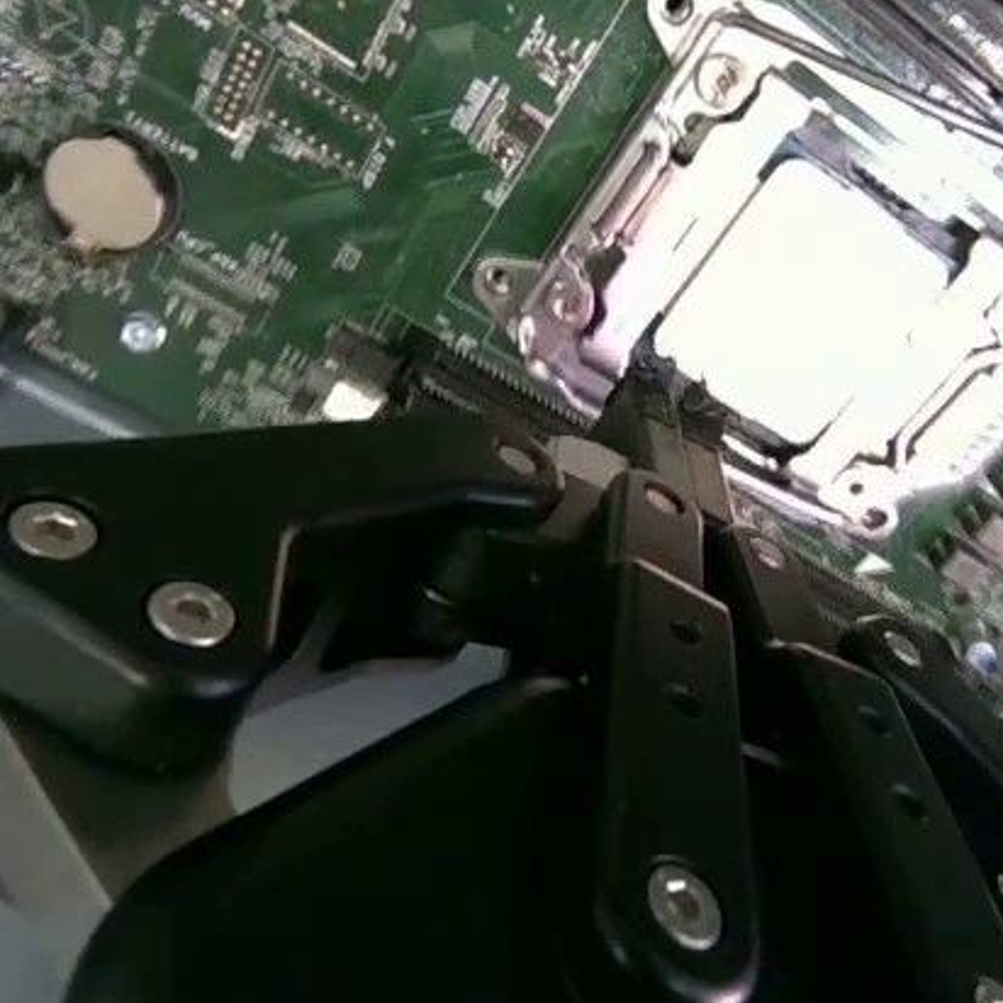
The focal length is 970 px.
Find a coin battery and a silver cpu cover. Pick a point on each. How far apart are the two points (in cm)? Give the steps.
Coin battery: pixel (101, 188), depth ≈ 16.6 cm
Silver cpu cover: pixel (624, 215), depth ≈ 16.8 cm
Difference across the image ≈ 9.1 cm
Depth difference = 16.8 - 16.6 = 0.2 cm
Straight-line distance = √(difference across the image² + depth difference²) = √(9.1² + 0.2²) = 9.1 cm
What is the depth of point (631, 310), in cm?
17.6
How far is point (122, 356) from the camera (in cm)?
18.8
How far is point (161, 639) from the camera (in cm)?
6.8
